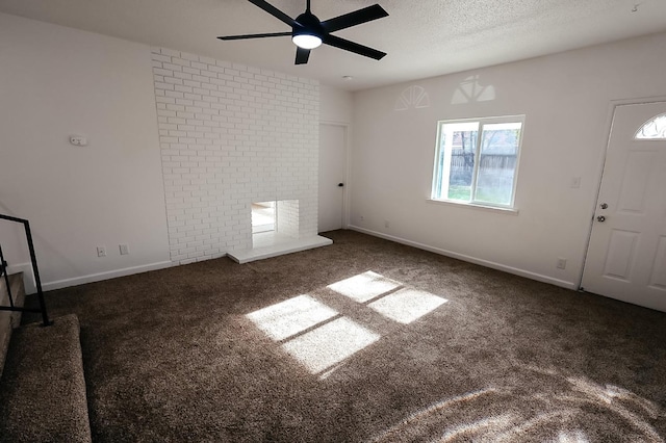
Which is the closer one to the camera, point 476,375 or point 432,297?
point 476,375

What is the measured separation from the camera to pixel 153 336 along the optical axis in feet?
8.25

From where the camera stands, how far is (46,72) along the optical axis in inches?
117

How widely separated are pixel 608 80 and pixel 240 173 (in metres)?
4.45

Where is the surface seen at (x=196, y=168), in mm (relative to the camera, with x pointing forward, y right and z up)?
(4051, -1821, 699)

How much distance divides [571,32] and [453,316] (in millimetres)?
2893

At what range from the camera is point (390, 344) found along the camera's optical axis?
8.14ft

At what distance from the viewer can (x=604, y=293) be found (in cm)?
341

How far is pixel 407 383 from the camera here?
206 centimetres

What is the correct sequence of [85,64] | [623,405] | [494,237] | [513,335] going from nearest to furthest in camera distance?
1. [623,405]
2. [513,335]
3. [85,64]
4. [494,237]

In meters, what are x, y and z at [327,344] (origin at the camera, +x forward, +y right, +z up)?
(2.46, -0.05, -1.00)

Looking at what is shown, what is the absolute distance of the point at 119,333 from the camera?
99.8 inches

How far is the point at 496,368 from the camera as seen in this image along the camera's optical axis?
7.29ft

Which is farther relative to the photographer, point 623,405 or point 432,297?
point 432,297

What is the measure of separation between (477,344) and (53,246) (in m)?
4.30

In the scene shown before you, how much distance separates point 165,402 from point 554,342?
2960 mm

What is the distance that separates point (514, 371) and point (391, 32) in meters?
3.08

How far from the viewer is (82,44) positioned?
3115 millimetres

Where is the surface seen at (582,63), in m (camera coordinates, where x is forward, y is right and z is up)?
(3.26, 2.67, 1.69)

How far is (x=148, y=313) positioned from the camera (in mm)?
2863

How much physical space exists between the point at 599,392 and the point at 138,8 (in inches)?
178

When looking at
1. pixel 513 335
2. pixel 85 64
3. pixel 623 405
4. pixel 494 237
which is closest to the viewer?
pixel 623 405

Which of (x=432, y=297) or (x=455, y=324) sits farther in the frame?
(x=432, y=297)
